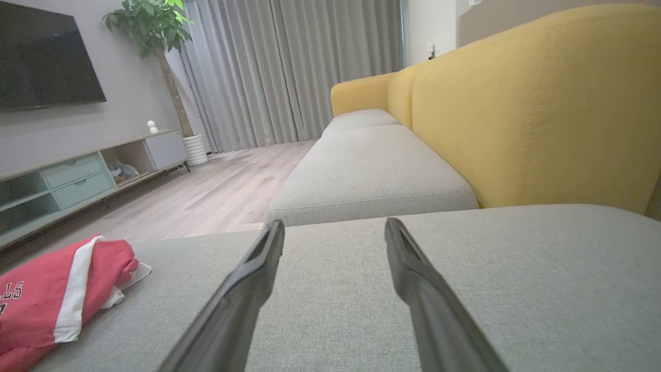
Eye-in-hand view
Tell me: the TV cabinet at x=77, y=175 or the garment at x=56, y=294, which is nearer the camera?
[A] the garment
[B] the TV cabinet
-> A
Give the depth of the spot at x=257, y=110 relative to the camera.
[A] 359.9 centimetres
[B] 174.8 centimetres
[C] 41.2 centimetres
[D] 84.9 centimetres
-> A
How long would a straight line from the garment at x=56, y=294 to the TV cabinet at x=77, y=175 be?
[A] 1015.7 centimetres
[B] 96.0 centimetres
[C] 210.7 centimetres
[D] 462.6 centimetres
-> C
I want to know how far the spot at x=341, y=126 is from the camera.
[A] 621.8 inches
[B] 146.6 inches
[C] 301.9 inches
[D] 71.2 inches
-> D
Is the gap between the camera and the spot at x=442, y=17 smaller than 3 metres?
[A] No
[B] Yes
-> B
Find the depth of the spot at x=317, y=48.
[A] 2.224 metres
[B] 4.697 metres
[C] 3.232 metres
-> C
